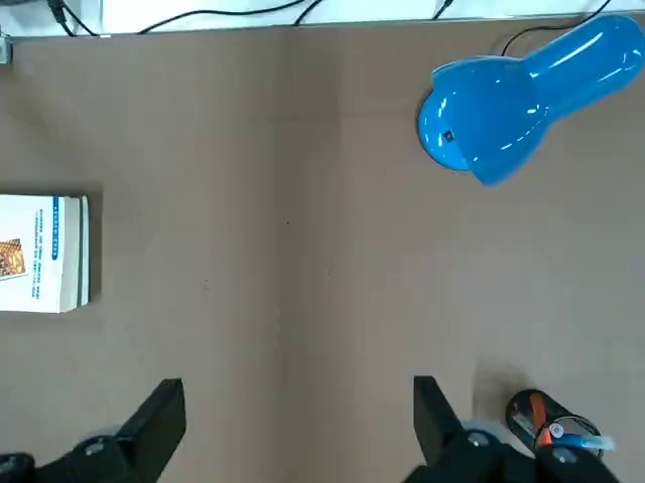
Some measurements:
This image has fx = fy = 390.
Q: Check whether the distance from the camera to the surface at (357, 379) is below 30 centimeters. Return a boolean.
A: false
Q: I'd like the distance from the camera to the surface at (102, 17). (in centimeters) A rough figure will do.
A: 60 centimeters
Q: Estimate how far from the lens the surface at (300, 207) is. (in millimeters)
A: 603 millimeters
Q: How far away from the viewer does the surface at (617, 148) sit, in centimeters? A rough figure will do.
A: 59 centimeters
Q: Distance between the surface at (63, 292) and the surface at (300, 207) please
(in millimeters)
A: 370 millimeters
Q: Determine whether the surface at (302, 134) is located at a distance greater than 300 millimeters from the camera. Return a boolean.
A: true
